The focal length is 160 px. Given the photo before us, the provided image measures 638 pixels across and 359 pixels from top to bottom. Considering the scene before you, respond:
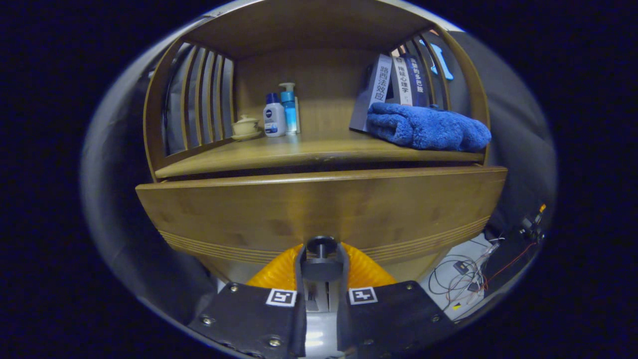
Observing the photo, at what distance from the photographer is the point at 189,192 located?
0.126 m

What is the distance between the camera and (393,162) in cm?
16.8

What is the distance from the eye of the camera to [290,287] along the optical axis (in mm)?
77

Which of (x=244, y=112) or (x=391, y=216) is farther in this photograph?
(x=244, y=112)

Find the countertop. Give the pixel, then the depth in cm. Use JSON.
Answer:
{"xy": [279, 152], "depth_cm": 17.5}

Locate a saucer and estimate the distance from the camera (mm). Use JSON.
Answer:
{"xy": [245, 136], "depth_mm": 388}

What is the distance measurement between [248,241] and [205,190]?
73mm

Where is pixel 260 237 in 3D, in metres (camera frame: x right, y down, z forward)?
(-0.062, 0.058, 0.146)

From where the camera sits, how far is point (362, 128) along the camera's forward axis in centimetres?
34.0

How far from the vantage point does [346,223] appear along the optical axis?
142mm

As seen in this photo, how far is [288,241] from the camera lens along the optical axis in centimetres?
14.8

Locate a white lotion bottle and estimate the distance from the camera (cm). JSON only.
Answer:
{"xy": [274, 115], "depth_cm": 36.9}

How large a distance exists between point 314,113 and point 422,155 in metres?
0.400

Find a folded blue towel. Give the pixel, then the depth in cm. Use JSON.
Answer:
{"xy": [428, 128], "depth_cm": 14.3}

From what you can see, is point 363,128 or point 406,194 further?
point 363,128

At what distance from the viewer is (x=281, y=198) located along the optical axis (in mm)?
129

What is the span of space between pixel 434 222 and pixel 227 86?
62.7 centimetres

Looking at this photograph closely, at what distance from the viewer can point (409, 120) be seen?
5.98 inches

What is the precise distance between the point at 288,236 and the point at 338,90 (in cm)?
49.7

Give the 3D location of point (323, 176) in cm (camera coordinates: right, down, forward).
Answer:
(0.0, -0.9, 12.6)

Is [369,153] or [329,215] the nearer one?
[329,215]
